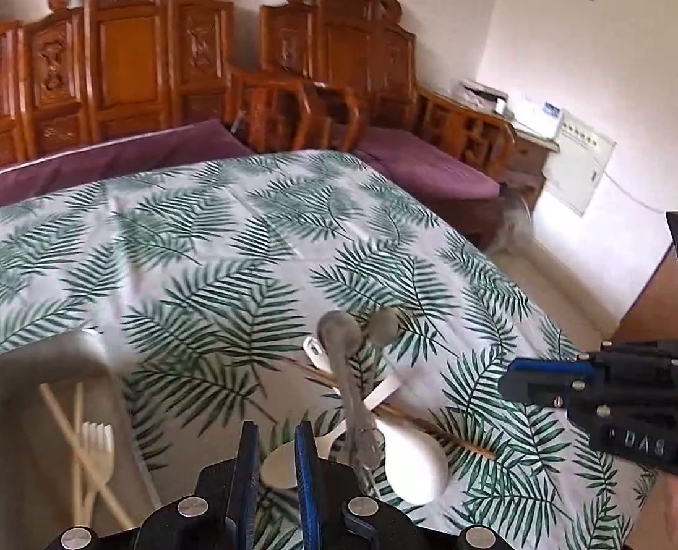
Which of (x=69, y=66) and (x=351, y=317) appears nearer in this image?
(x=351, y=317)

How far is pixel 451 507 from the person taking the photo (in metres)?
0.247

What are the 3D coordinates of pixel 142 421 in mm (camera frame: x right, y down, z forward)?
(-148, 109, 245)

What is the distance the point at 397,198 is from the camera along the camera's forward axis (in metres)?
0.670

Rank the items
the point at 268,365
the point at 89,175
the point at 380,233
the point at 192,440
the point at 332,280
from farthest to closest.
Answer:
the point at 89,175 > the point at 380,233 > the point at 332,280 > the point at 268,365 > the point at 192,440

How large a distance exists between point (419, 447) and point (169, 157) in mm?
928

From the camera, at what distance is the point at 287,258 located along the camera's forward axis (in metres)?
0.449

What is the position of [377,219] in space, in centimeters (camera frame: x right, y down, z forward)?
(6.0, -8.6, 58.1)

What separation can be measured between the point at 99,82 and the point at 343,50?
2.909 ft

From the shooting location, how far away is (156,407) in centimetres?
25.8

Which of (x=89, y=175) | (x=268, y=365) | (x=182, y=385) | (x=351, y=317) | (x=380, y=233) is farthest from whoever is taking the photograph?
(x=89, y=175)

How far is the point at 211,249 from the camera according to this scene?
435mm

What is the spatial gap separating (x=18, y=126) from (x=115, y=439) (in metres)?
1.156

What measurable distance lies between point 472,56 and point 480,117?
30.51 inches

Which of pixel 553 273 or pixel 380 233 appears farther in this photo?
pixel 553 273

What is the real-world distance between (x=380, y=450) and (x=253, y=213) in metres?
0.366

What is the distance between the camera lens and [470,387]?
35.1 cm

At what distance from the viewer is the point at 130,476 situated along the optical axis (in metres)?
0.207

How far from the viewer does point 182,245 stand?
43.0cm

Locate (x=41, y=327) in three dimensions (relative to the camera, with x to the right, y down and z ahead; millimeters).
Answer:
(-289, 40, 286)

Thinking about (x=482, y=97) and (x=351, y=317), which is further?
(x=482, y=97)

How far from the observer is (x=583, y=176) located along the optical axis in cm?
147.1

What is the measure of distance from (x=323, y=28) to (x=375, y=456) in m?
1.460
